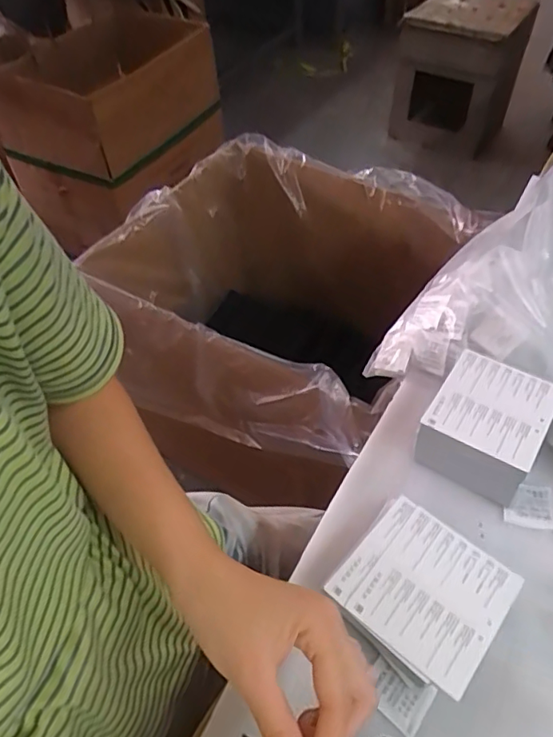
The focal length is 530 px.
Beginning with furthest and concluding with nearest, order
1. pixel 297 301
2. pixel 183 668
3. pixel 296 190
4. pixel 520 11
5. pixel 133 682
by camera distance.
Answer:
pixel 520 11, pixel 297 301, pixel 296 190, pixel 183 668, pixel 133 682

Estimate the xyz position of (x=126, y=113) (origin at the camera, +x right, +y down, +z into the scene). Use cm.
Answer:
(-54.4, -92.7, 194.2)

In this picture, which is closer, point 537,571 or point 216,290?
point 537,571

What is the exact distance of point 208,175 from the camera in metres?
1.162

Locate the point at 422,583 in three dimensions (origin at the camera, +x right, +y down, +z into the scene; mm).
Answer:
(106, 157, 390)

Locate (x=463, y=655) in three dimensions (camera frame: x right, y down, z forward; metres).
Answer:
(0.126, 0.194, 0.360)

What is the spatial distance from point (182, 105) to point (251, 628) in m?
1.925

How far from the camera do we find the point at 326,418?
0.754 m

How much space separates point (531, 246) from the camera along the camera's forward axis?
531mm

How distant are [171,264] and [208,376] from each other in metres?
0.343

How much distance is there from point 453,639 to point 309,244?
3.227ft

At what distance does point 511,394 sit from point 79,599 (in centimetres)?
37.2

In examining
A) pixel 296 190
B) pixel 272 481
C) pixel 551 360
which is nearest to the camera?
pixel 551 360

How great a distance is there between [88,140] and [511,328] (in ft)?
4.277

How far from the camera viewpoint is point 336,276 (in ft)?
4.051

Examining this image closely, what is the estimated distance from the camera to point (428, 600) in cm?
38.1

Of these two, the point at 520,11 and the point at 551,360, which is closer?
the point at 551,360

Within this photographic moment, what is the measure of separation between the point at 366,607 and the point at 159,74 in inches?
75.86

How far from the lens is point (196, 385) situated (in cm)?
90.6

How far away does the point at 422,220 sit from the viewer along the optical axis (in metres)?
1.039

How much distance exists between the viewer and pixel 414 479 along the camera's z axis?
483 mm

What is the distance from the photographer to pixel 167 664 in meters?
0.401

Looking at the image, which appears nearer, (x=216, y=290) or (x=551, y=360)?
(x=551, y=360)
